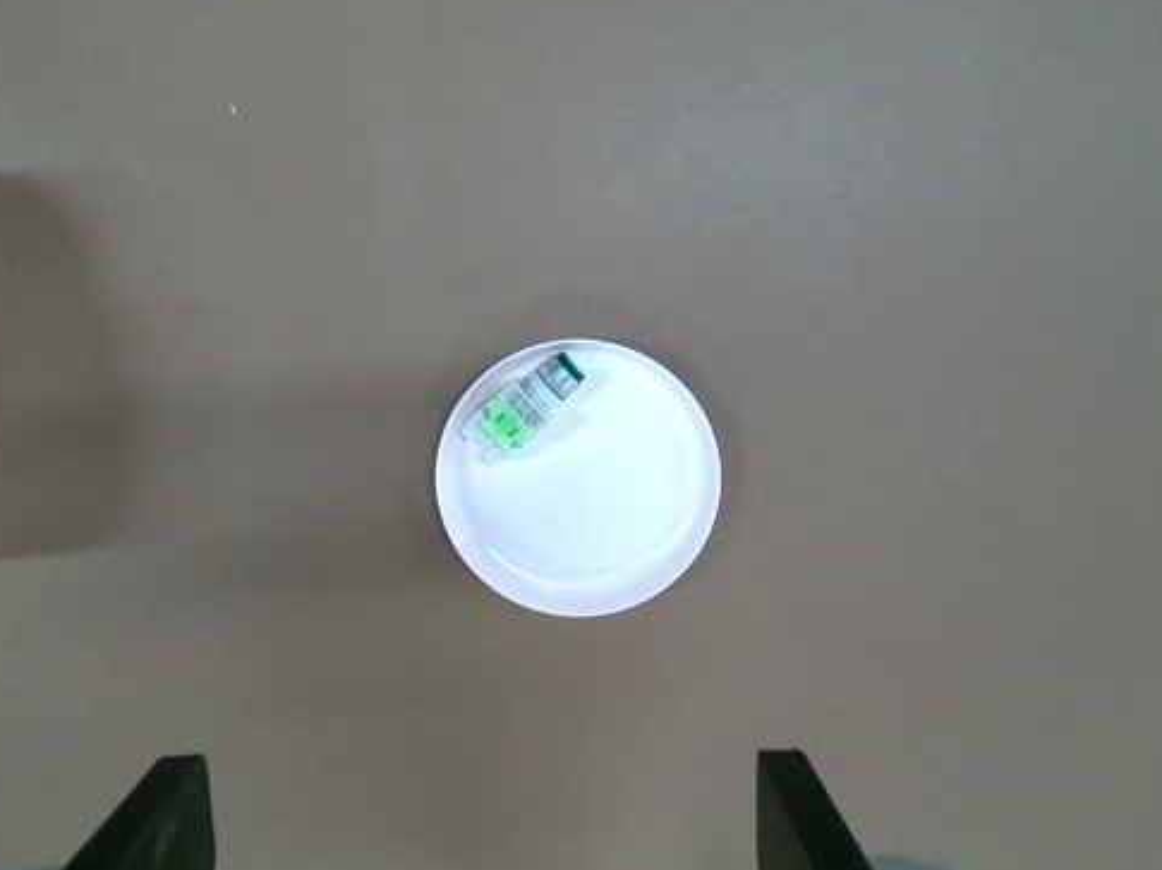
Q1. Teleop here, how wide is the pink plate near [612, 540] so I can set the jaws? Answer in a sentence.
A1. I'd say 18.5 centimetres.

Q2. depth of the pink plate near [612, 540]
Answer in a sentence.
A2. I'd estimate 62.1 centimetres.

